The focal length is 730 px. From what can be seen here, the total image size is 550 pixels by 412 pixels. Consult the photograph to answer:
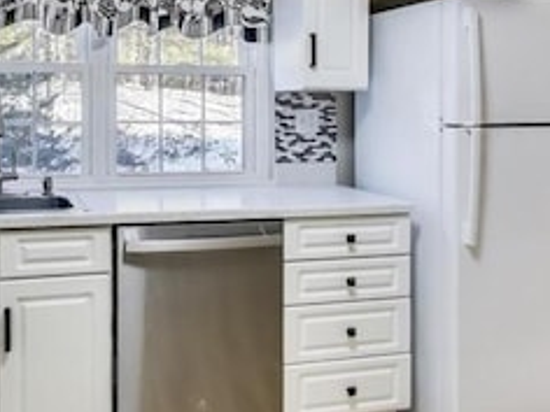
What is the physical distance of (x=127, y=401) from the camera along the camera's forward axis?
8.20 ft

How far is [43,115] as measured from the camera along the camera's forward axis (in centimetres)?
299

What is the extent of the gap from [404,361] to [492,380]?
1.02 ft

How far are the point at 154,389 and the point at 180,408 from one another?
0.12 metres

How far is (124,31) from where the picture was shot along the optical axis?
307 cm

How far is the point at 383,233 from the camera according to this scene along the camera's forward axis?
9.34 feet

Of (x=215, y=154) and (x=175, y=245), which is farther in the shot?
(x=215, y=154)

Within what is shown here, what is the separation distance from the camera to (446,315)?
2819 millimetres

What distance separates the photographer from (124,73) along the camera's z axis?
309 centimetres

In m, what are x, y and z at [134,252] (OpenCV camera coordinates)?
(-0.48, 0.15, 2.42)

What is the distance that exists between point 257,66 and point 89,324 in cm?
145

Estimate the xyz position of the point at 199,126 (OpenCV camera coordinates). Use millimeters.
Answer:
(-350, -362, 3259)

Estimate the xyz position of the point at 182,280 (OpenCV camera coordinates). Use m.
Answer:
(-0.32, 0.25, 2.51)

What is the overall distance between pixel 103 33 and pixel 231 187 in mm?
875

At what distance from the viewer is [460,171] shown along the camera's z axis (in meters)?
2.71

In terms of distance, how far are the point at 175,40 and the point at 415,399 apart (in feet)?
5.81

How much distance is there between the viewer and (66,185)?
9.95 ft

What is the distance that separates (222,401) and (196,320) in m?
0.31

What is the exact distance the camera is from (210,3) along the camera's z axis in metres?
3.09

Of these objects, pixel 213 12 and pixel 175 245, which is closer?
pixel 175 245

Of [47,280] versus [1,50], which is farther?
[1,50]
